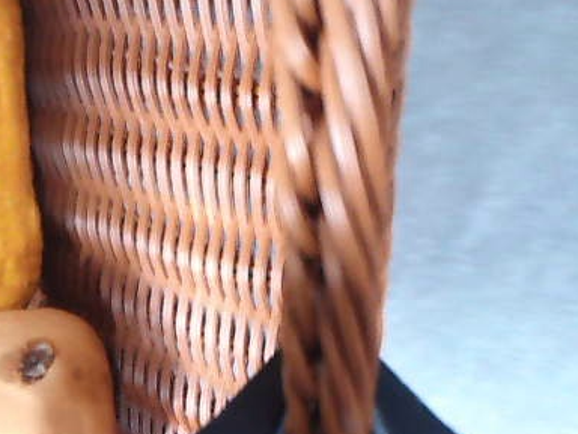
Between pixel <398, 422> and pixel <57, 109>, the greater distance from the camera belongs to pixel <57, 109>.
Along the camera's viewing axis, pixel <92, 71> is 18 cm out.
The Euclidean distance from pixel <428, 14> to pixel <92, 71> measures 11 cm.
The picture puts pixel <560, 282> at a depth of 22 cm.
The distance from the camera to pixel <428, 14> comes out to 22 cm.
